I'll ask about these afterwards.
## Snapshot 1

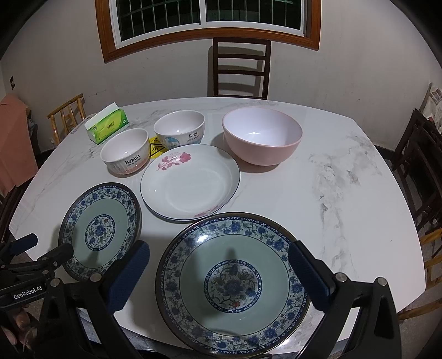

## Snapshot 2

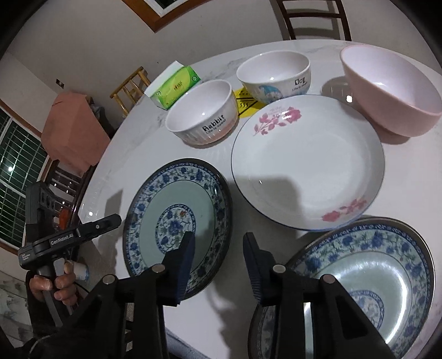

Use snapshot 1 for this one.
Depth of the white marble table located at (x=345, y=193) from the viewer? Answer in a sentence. Measured from the camera, the white marble table located at (x=345, y=193) is 10.9 in away.
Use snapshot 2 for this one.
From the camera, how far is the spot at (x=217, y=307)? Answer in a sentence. The spot at (x=217, y=307) is at a depth of 6.0 in.
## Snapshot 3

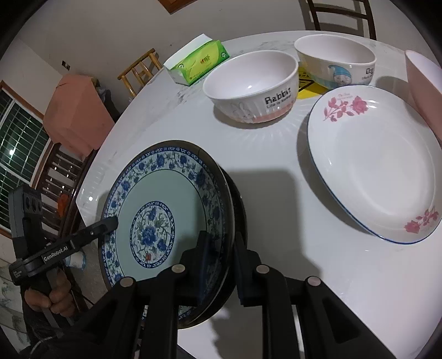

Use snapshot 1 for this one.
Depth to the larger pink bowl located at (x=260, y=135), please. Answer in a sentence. The distance from the camera to the larger pink bowl located at (x=260, y=135) is 14.5 in.
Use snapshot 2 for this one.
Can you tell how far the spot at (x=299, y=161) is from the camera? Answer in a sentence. The photo places the spot at (x=299, y=161) at a depth of 7.0 in.
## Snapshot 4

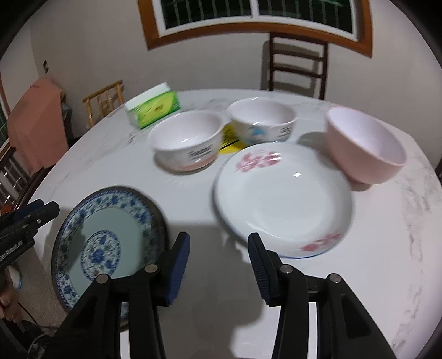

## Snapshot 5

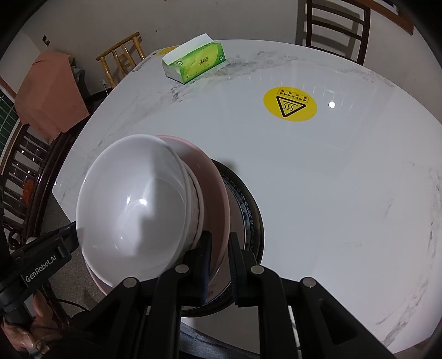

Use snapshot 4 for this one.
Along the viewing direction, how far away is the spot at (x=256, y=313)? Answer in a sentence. The camera is separated from the spot at (x=256, y=313) by 5.0 in.
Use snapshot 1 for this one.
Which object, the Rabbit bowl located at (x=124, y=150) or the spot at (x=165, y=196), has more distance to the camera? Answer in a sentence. For the Rabbit bowl located at (x=124, y=150) versus the spot at (x=165, y=196), the deeper object is the Rabbit bowl located at (x=124, y=150).
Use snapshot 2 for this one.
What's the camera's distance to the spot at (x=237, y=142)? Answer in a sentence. The distance from the camera to the spot at (x=237, y=142) is 7.7 in.
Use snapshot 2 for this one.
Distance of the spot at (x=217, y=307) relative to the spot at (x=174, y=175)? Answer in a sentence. The segment joining the spot at (x=174, y=175) and the spot at (x=217, y=307) has a length of 7.5 in.
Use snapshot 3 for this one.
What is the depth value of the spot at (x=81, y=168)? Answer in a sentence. The z-distance from the camera to the spot at (x=81, y=168) is 68.8 in.
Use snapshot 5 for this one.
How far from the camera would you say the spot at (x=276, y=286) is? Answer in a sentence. Relative to the camera, the spot at (x=276, y=286) sits at a depth of 2.5 in.
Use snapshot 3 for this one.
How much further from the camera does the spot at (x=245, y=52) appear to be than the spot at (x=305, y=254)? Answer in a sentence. The additional distance from the camera to the spot at (x=245, y=52), beyond the spot at (x=305, y=254), is 7.3 in.
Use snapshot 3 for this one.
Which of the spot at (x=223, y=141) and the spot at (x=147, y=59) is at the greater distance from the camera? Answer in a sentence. From the camera's viewpoint, the farther of the spot at (x=223, y=141) and the spot at (x=147, y=59) is the spot at (x=147, y=59).
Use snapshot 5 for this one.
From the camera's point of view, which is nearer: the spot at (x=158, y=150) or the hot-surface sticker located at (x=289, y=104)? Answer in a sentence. Out of the spot at (x=158, y=150) and the hot-surface sticker located at (x=289, y=104), closest to the camera is the spot at (x=158, y=150).
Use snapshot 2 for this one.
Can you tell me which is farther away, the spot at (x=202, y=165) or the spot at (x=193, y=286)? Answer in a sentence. Between the spot at (x=202, y=165) and the spot at (x=193, y=286), the object deeper in the scene is the spot at (x=202, y=165).
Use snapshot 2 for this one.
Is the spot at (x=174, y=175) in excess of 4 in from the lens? yep
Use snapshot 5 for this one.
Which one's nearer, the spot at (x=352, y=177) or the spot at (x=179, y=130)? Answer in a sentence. In the comparison between the spot at (x=352, y=177) and the spot at (x=179, y=130), the closer to the camera is the spot at (x=352, y=177).
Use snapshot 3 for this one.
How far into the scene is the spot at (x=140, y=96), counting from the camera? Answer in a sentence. From where the picture was taken, the spot at (x=140, y=96) is about 20.0 in away.
